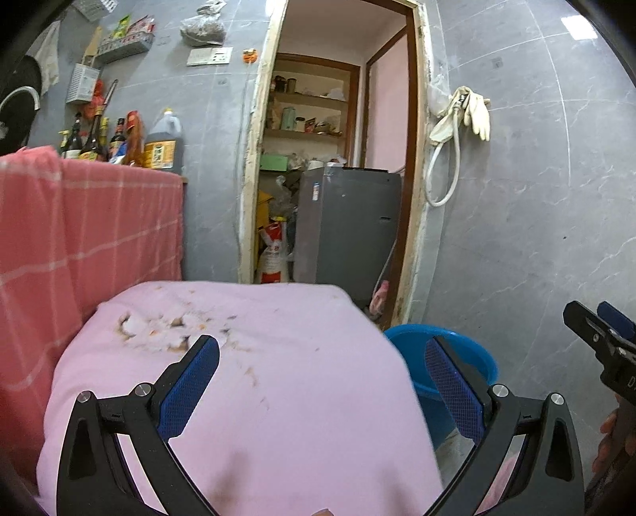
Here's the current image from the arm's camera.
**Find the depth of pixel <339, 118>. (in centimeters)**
199.8 centimeters.

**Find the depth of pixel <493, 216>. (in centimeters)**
70.8 centimeters.

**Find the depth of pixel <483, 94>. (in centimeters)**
62.5 centimeters.

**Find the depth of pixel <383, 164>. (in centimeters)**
159.9 centimeters.

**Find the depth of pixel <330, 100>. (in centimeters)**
184.3 centimeters.

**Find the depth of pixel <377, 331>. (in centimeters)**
34.3 centimeters.

